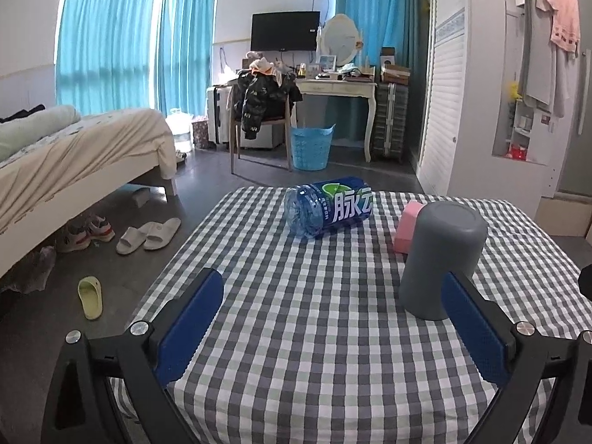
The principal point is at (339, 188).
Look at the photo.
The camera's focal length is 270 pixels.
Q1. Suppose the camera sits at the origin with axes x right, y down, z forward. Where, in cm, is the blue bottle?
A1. (-1.7, 1.6, 33.4)

